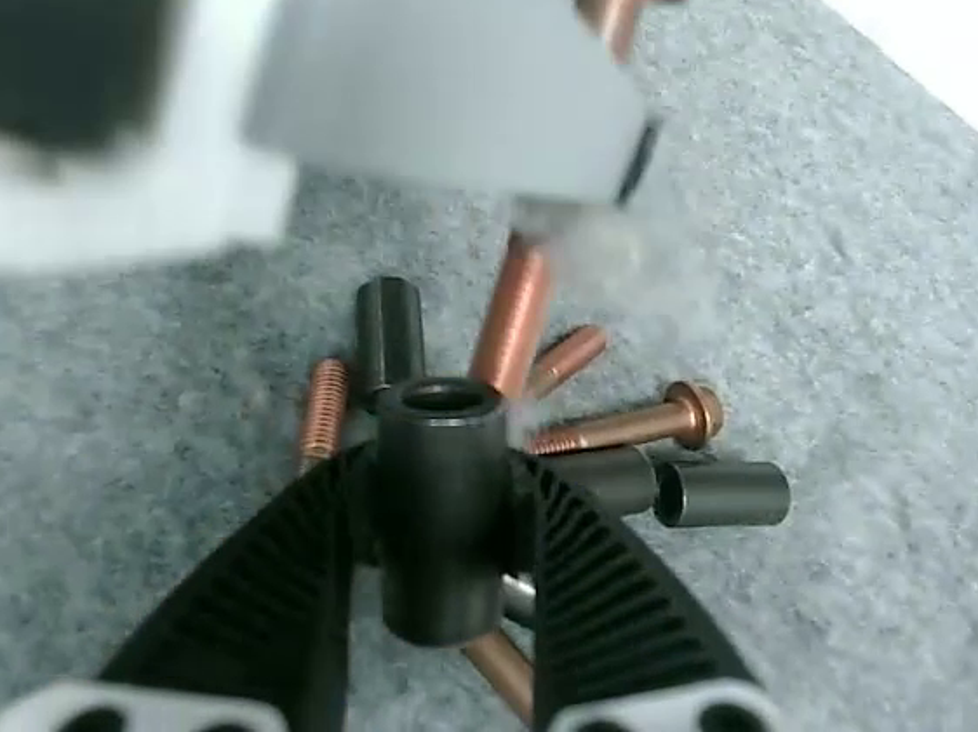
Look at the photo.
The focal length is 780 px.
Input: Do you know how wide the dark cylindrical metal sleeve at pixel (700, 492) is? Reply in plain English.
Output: Something like 16 mm.
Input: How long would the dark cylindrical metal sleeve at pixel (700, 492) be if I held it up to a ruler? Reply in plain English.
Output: About 36 mm.
